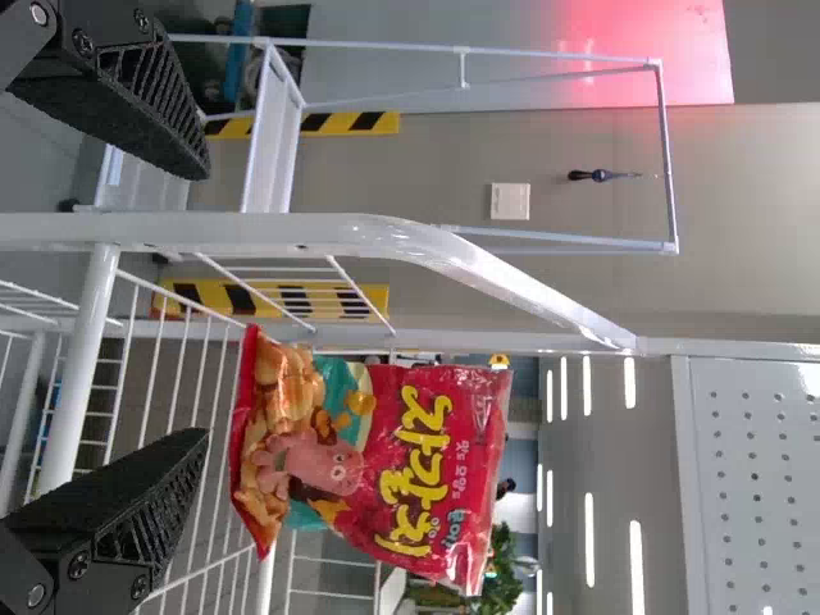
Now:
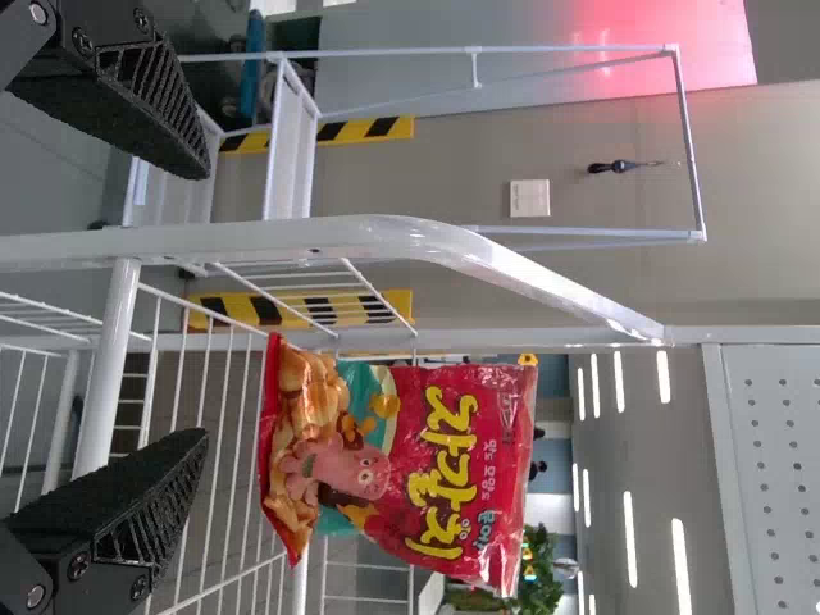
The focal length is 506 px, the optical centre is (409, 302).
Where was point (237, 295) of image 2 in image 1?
[211, 282]
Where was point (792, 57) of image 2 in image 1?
[767, 80]
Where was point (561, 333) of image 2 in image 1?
[536, 338]
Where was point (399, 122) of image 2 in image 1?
[384, 117]
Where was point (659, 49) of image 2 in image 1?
[643, 62]
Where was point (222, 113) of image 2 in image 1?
[205, 96]
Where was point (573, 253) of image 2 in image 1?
[550, 258]
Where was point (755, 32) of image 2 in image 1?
[734, 53]
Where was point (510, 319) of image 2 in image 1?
[485, 320]
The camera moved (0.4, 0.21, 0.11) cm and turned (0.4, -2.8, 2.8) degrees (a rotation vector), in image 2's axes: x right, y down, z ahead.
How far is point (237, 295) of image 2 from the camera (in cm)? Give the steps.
In image 1: (211, 282)
Lens distortion: small
Without the rotation = (211, 282) rotated by (-0.4, 2.8, -2.8) degrees = (238, 295)
Parallax in x = 238 - 237 = 1 px, too small to triangulate
Estimated depth ≈ 165.8 cm
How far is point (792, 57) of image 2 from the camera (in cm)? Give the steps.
In image 1: (767, 80)
Lens distortion: small
Without the rotation = (767, 80) rotated by (-0.4, 2.8, -2.8) degrees = (792, 58)
Parallax in y = 58 - 57 = 1 px, too small to triangulate
Estimated depth ≈ 154.2 cm
